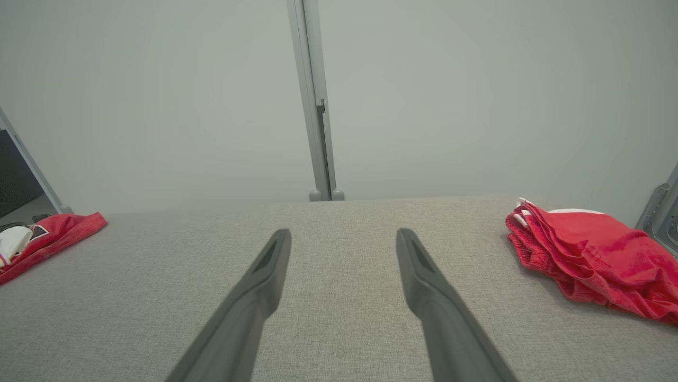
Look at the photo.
Which is at less depth: the spot at pixel (383, 341) or the spot at pixel (621, 159)?
Answer:
the spot at pixel (383, 341)
Which is at less depth: the spot at pixel (211, 236) or the spot at pixel (87, 359)?
Answer:
the spot at pixel (87, 359)
Which is at less depth: the spot at pixel (323, 251) or the spot at pixel (266, 93)?
Answer:
the spot at pixel (323, 251)
